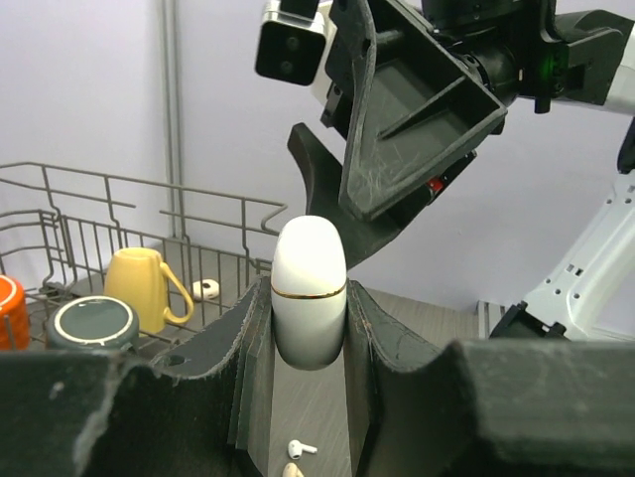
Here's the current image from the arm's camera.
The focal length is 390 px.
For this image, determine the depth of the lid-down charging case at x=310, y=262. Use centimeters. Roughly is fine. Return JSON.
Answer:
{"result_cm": 11}
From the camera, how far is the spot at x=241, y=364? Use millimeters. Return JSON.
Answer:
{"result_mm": 78}
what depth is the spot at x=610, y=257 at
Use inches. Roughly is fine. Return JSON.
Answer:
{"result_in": 16}
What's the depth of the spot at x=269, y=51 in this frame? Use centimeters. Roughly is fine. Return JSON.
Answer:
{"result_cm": 25}
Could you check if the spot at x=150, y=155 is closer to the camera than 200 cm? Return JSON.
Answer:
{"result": true}
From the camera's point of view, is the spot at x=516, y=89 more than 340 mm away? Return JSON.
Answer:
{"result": false}
